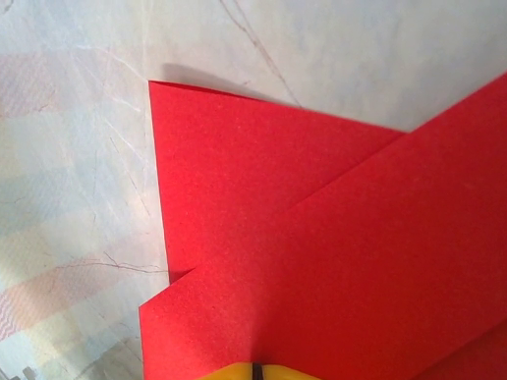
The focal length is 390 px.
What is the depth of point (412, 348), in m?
0.06
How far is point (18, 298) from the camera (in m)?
0.25
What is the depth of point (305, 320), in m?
0.07
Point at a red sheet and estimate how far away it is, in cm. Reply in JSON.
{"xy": [358, 289], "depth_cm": 6.3}
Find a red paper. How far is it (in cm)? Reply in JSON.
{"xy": [240, 159], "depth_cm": 6.9}
